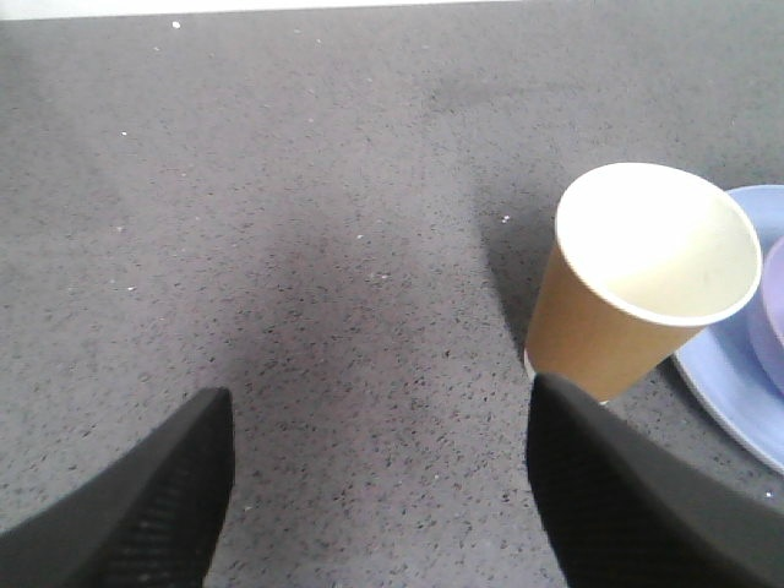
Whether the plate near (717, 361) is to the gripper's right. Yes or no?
yes

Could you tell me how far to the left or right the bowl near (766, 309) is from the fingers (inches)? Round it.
8 inches right, roughly.

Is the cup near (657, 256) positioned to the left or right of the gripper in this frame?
Right, as far as I can tell.

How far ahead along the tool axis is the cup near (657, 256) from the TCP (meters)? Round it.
Estimated 0.19 meters.

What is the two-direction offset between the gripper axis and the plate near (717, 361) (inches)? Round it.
Go 8 inches right and 4 inches down.

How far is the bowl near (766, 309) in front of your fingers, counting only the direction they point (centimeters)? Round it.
About 19 centimeters along the axis.

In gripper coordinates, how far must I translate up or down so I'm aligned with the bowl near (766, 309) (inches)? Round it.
It's 3 inches down.

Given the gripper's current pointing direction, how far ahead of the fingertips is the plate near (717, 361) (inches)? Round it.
8 inches along the approach axis.

